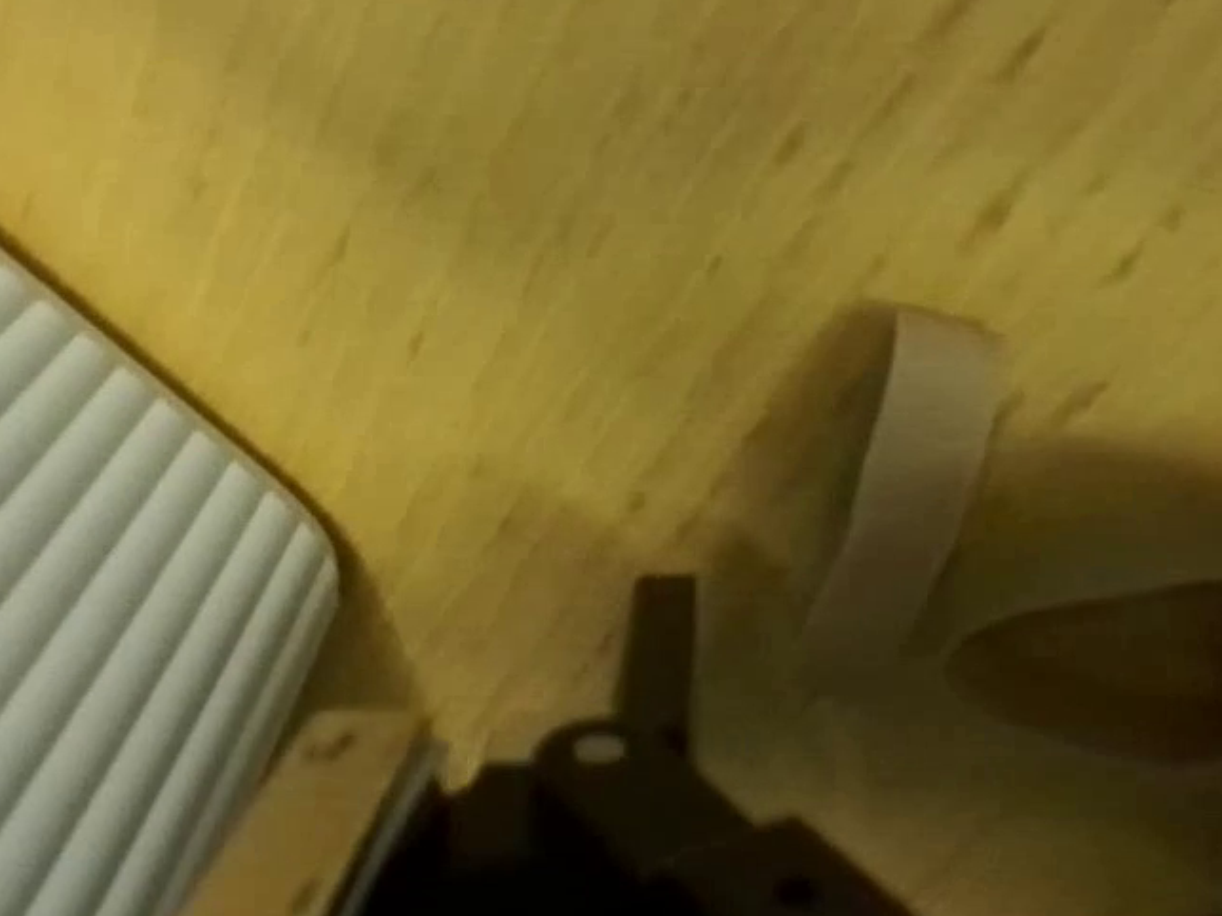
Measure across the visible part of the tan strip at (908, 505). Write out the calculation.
Actual span ≈ 1.4 cm
Opposite edges: (856, 490), (962, 521)
Span in pixels = √((962 − 856)² + (521 − 490)²) = 110 px
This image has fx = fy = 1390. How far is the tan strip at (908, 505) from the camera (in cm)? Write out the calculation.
Depth = focal length × actual span ÷ span in pixels = 1390 × 1.4 ÷ 110 = 17.7 cm
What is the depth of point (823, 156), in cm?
15.8
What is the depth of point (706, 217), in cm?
16.4
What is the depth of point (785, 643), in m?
0.199
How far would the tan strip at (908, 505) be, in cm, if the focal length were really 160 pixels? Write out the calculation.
Depth = focal length × actual span ÷ span in pixels = 160 × 1.4 ÷ 110 = 2.0 cm
